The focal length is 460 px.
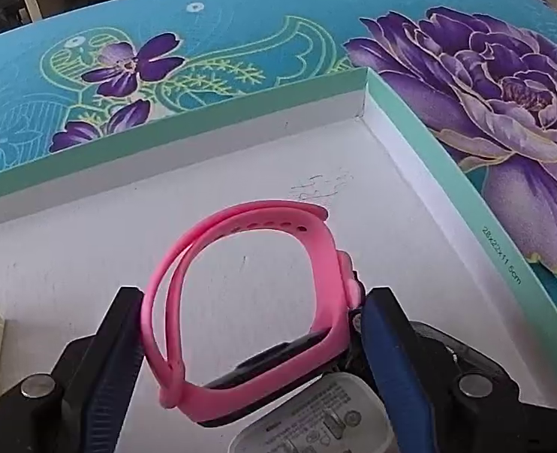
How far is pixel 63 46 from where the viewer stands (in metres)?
0.29

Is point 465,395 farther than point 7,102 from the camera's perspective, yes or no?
No

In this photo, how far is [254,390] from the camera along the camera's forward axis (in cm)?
10.9

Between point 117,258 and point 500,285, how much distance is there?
16.0cm

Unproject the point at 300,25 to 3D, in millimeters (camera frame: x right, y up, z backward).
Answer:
(16, 132, -284)

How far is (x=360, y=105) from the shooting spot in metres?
0.23

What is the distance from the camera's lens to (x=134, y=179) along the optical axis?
217 millimetres

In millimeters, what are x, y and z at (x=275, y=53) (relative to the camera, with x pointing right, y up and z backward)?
(-1, 106, -269)

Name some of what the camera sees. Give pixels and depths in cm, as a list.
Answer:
- white charger (313, 452): 10.9 cm
- pink wristband watch (253, 302): 18.0 cm

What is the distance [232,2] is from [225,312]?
233mm

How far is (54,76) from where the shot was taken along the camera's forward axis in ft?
0.89

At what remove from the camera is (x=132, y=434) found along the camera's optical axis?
0.15m

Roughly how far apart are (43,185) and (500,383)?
0.20 meters

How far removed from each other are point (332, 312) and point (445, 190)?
0.311 feet

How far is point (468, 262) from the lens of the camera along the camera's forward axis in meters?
0.18

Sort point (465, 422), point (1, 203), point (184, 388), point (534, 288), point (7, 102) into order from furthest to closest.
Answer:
point (7, 102) → point (1, 203) → point (534, 288) → point (184, 388) → point (465, 422)

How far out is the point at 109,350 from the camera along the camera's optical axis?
0.294 ft

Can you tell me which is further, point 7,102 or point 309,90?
point 7,102
